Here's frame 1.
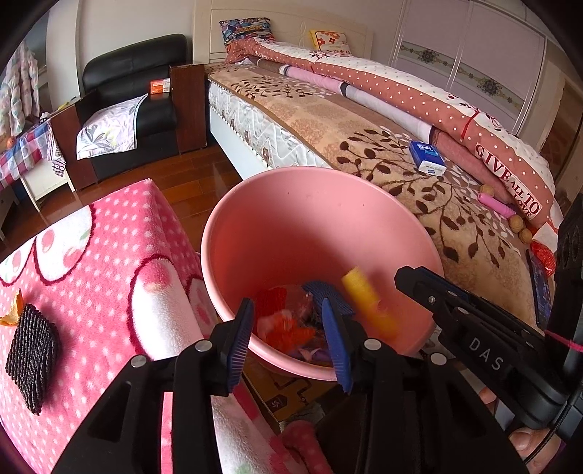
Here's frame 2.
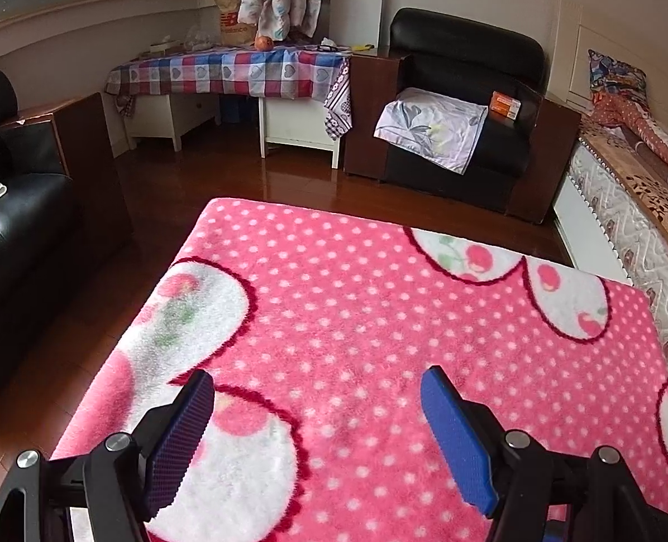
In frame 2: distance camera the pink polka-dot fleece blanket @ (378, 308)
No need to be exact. Depth: 265 mm.
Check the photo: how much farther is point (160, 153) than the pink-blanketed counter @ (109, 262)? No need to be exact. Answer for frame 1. About 867 mm.
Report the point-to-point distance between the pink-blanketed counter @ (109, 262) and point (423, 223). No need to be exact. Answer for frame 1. Around 381 mm, point to point.
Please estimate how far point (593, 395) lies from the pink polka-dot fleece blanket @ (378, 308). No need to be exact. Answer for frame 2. Close to 201 mm.
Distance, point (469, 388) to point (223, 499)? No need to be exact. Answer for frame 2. Around 174 mm, point to point.
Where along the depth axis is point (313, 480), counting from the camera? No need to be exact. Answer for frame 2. 166 mm from the camera.
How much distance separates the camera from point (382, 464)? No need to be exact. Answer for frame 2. Point (382, 464) sits about 176 mm away.
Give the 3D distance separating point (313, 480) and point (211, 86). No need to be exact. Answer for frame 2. Looks like 1578 mm.
